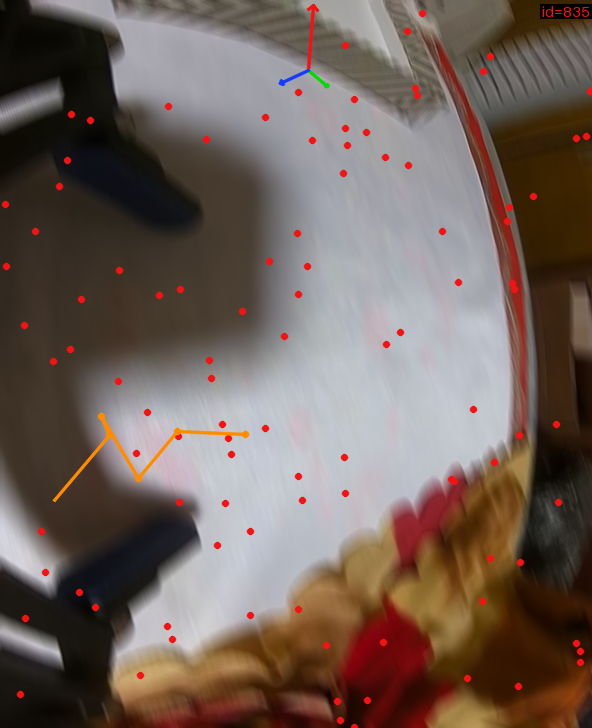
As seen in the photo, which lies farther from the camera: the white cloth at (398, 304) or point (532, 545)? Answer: point (532, 545)
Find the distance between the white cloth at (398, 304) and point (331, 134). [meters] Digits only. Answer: 0.105
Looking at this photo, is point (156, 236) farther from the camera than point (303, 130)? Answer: No
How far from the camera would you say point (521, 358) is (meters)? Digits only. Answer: 0.323
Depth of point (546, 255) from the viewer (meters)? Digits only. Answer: 0.614
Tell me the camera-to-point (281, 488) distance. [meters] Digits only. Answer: 0.136
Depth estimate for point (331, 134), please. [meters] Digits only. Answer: 0.160
